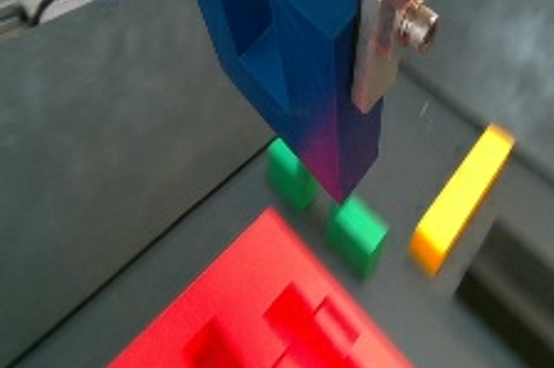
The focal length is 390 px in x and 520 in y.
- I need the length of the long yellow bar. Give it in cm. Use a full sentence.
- End to end, the long yellow bar spans about 20.1 centimeters.
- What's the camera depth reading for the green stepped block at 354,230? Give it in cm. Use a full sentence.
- Seen from the camera, the green stepped block at 354,230 lies at a depth of 42.4 centimeters.
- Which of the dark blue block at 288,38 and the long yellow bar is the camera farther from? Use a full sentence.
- Between the long yellow bar and the dark blue block at 288,38, the one that lies farther from the camera is the long yellow bar.
